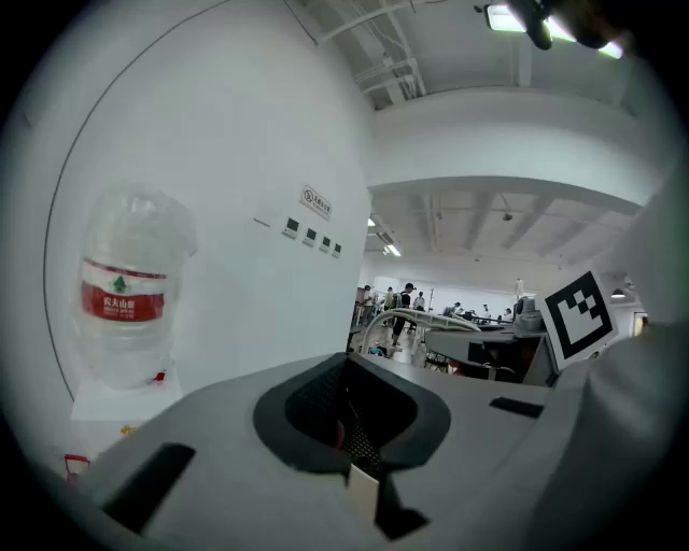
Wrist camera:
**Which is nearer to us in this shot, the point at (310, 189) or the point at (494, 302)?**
the point at (310, 189)

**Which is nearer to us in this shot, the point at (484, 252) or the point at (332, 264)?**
the point at (332, 264)

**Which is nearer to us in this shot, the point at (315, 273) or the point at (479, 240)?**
the point at (315, 273)

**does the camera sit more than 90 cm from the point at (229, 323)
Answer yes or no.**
no

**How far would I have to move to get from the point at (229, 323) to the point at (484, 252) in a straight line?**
612.0 cm

